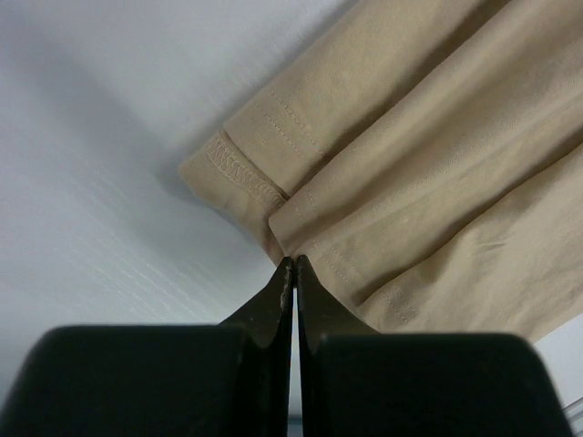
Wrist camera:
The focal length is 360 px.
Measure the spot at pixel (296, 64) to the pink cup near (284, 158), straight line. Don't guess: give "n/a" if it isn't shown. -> n/a
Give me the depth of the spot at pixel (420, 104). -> ~150 mm
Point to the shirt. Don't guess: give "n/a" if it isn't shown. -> (436, 137)
